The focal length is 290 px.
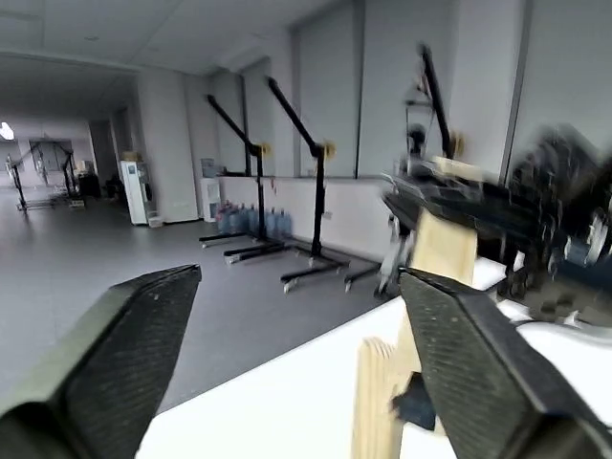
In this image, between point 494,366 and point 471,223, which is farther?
point 471,223

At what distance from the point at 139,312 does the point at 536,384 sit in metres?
0.081

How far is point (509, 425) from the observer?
5.2 cm

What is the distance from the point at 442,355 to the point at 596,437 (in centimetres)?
3.2

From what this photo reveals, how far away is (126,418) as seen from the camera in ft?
0.206

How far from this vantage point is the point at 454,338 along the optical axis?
6.8 cm

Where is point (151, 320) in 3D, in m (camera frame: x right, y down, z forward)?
(-0.038, 0.017, 0.072)

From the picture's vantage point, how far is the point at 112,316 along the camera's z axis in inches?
2.48

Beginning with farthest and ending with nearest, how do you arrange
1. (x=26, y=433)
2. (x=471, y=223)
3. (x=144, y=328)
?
(x=471, y=223), (x=144, y=328), (x=26, y=433)

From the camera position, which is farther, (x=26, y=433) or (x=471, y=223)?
(x=471, y=223)

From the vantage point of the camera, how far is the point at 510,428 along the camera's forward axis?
0.171ft

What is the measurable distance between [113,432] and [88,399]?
1.2 centimetres

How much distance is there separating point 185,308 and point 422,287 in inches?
2.83

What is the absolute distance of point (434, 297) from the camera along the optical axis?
0.077m

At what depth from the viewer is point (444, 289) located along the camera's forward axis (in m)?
0.074

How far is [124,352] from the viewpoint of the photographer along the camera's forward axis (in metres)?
0.063

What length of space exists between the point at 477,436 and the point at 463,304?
2.7 centimetres

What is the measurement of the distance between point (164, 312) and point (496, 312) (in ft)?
0.271

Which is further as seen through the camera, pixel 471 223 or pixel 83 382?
pixel 471 223

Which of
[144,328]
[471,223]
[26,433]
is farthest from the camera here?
[471,223]

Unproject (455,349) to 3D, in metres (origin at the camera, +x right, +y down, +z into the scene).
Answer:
(0.035, 0.023, 0.068)

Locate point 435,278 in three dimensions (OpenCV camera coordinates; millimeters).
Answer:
(37, 8, 82)

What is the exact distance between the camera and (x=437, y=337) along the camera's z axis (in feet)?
0.247
